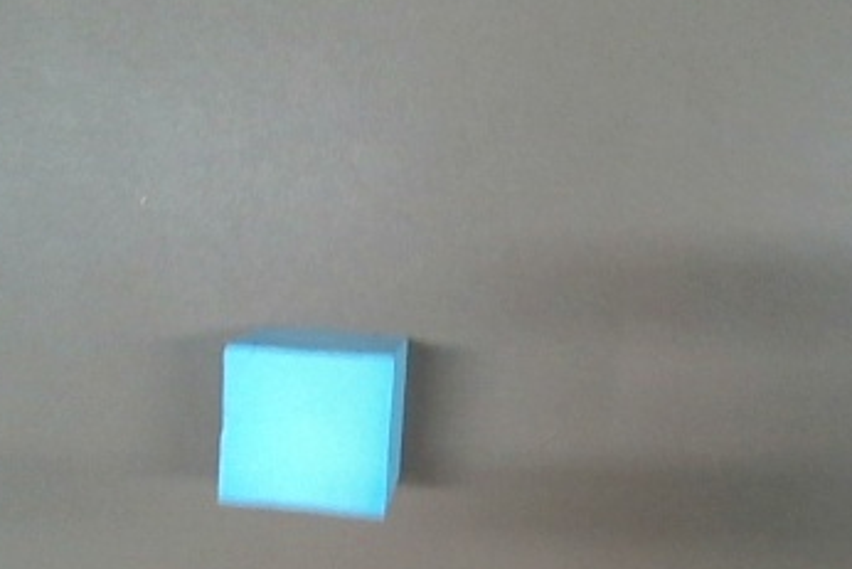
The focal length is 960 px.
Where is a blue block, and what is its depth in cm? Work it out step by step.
Pixel: (313, 400)
Edges: (225, 416), (400, 428)
Apparent size = sqrt((400 - 225)^2 + (428 - 416)^2) = 175 px
True size ≈ 6.2 cm
Distance = focal length * true size / apparent size = 960 * 6.2 / 175 = 34.0 cm
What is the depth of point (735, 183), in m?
0.381
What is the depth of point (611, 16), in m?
0.370
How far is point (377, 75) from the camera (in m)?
0.374
